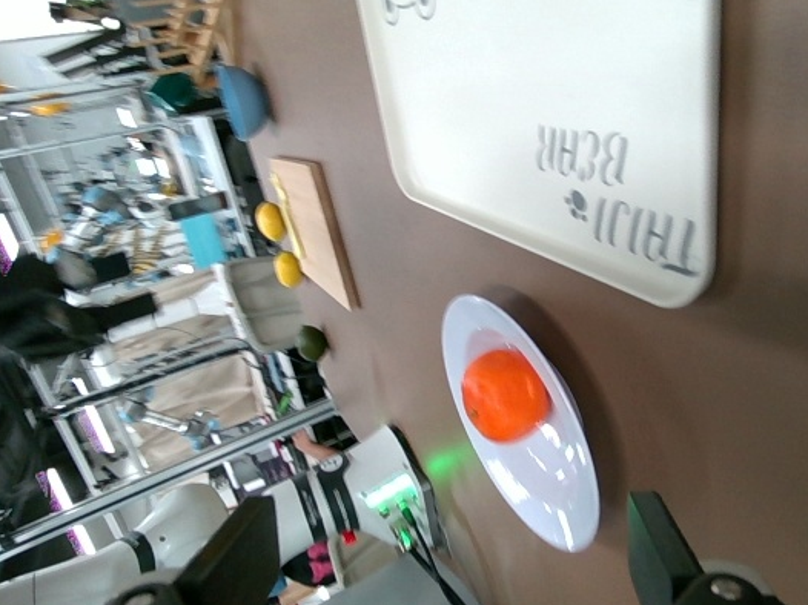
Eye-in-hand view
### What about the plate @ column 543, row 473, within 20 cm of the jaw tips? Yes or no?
no

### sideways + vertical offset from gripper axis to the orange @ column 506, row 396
Move the gripper 2.3 cm right and 5.8 cm down.

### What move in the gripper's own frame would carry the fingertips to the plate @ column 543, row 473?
The fingertips will meet the plate @ column 543, row 473 after a gripper-frame move of 5.6 cm right, 14.2 cm down and 33.2 cm forward.

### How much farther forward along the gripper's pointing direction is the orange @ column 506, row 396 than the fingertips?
About 28.2 cm.

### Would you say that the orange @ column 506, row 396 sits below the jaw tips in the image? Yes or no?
No.

